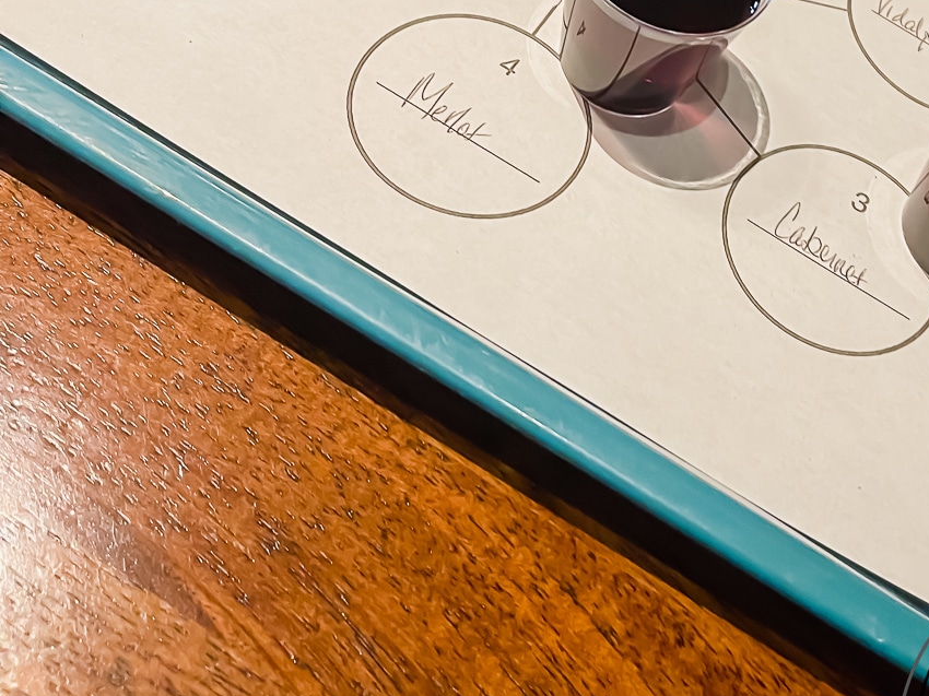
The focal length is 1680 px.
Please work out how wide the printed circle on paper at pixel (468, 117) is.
2.1 inches
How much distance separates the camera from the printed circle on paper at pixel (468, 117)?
14.3 inches
